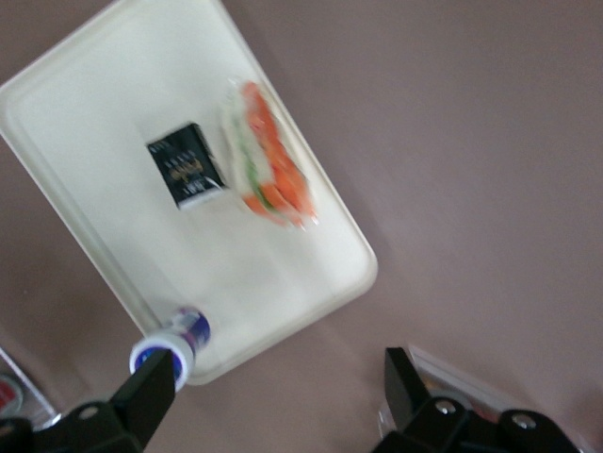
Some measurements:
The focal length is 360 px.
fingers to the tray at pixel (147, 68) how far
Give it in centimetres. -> Approximately 34.3 centimetres.
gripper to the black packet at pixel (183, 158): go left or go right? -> From what I can see, left.
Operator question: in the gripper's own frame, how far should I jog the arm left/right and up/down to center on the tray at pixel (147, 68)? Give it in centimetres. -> Move 15.5 centimetres left and 18.7 centimetres up.
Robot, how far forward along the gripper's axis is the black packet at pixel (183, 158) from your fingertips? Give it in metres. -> I'd say 0.216 metres.
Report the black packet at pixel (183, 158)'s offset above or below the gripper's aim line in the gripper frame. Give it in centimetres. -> Shift 9.4 centimetres up.
